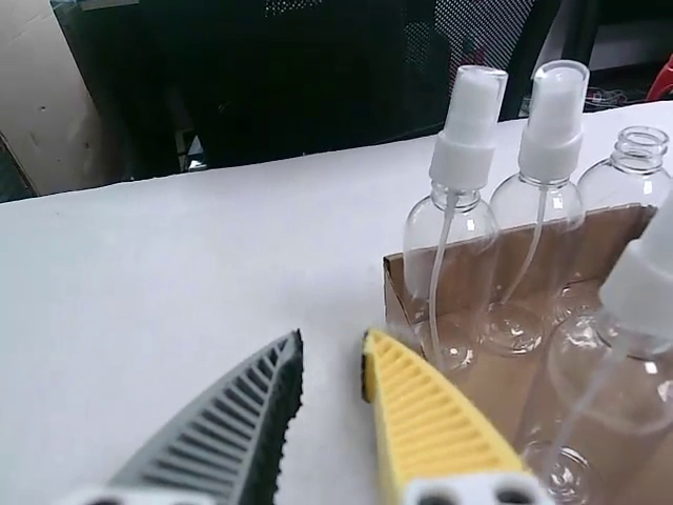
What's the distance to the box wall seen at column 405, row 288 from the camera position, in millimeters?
229 millimeters
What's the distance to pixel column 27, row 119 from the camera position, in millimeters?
1014 millimeters
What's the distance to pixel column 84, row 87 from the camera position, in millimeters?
1303 millimeters
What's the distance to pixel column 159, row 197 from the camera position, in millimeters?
422 millimeters
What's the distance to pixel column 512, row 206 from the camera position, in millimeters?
210 millimeters
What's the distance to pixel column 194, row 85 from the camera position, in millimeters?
584 millimeters
